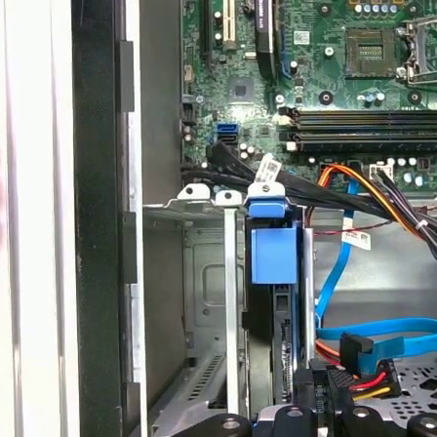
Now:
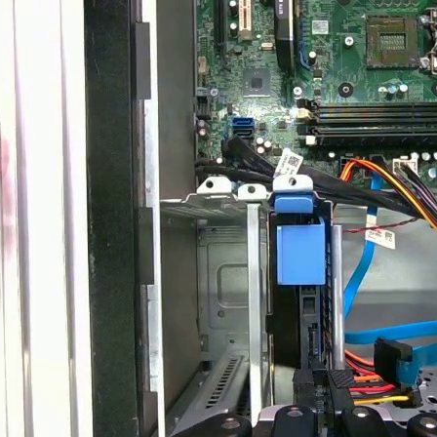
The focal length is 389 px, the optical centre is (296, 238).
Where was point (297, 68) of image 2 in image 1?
[279, 77]
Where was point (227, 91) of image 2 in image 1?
[212, 98]
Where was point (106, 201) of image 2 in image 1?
[92, 206]
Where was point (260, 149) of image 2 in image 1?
[244, 154]
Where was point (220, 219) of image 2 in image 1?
[206, 222]
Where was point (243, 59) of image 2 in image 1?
[228, 68]
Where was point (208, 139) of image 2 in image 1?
[193, 145]
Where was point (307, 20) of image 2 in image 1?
[289, 31]
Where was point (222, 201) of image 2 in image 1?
[204, 205]
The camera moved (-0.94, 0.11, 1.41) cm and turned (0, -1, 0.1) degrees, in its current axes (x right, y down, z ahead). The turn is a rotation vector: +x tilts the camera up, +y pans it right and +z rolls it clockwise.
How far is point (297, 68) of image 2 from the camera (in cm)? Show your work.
Same point in image 1: (279, 77)
Lens distortion: small
With the camera's turn undone = (279, 77) rotated by (0, 1, -0.1) degrees = (286, 77)
Shift in x = 286 - 297 = -11 px
Pixels from centre = 286 - 296 = -10 px
Depth = (focal length * move right - pixels from centre * move ahead) / shift = (389 * (-0.94) - (-10) * 1.41) / (-11) = (-365.66 - (-14.1)) / (-11) = -351.56 / (-11) = 32.0 cm
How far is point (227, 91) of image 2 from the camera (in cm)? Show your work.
Same point in image 1: (212, 98)
Lens distortion: small
With the camera's turn undone = (212, 98) rotated by (0, 1, -0.1) degrees = (219, 99)
Shift in x = 219 - 227 = -8 px, too small to triangulate
Estimated depth ~ 31.1 cm
